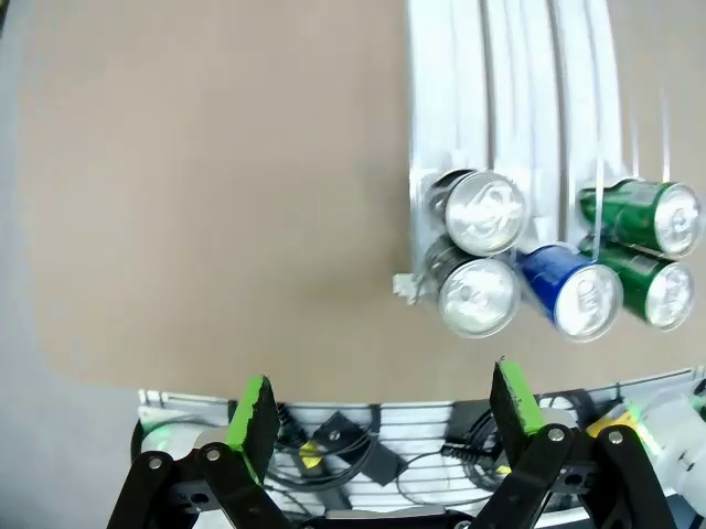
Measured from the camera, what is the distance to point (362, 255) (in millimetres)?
374

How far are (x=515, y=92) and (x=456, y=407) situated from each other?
17.27 inches

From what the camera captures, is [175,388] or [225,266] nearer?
[225,266]

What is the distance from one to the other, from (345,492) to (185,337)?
40.3cm

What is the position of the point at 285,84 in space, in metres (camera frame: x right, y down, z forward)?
(-0.062, -0.173, 0.341)

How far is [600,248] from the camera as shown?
30.9 centimetres

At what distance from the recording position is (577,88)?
317mm

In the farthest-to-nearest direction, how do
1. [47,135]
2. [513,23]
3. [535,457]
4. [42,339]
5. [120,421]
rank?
[120,421] → [42,339] → [47,135] → [513,23] → [535,457]

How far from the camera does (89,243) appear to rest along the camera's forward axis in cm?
39.0

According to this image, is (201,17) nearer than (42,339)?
Yes

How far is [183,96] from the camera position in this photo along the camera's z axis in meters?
0.348

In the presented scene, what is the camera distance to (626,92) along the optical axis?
1.038 ft

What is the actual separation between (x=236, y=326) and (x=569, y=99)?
1.326ft

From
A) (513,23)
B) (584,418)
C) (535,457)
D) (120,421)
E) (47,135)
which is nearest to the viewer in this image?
(535,457)

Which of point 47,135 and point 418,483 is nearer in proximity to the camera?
point 47,135

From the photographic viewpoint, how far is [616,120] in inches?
12.65

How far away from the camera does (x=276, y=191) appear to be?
36.5 centimetres

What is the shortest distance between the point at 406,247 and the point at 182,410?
0.472m

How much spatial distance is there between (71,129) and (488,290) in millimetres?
462

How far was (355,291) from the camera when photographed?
382mm

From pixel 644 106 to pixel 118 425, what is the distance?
2.041 m

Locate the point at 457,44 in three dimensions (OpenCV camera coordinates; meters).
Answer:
(0.096, -0.205, 0.317)

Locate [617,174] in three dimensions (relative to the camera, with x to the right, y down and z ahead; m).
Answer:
(0.266, -0.096, 0.333)
